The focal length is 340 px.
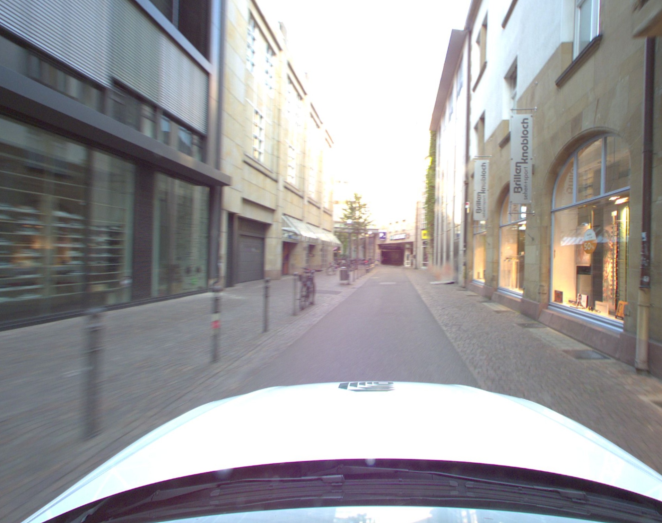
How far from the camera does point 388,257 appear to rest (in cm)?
6192

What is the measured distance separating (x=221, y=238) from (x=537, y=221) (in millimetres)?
10380

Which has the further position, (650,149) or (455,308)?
(455,308)

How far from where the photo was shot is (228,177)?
12070 millimetres

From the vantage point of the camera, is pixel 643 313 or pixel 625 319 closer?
pixel 643 313

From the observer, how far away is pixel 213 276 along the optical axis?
12.6 m

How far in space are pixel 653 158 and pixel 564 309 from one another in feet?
11.7

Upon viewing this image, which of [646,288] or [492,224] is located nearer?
[646,288]

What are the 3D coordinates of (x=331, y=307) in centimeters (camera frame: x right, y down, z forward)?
(3, 138, 1030)

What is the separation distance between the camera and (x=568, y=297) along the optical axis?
7.20 m

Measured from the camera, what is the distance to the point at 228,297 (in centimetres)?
1152

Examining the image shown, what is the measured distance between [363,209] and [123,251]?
1176 inches

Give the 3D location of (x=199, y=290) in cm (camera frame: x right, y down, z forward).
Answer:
(-451, 98, 1215)

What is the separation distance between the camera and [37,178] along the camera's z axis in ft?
55.4

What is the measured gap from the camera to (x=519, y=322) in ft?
23.7

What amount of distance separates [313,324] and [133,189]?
579cm

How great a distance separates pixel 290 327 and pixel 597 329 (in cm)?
564

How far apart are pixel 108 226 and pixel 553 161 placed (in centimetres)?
1087

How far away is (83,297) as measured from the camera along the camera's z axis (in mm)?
7736

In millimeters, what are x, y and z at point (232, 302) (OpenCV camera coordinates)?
(-2919, 1203, 10395)

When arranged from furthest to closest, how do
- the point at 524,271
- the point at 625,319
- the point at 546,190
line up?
the point at 524,271
the point at 546,190
the point at 625,319

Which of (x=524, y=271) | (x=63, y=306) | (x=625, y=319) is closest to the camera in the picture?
(x=625, y=319)

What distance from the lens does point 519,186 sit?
7740 millimetres
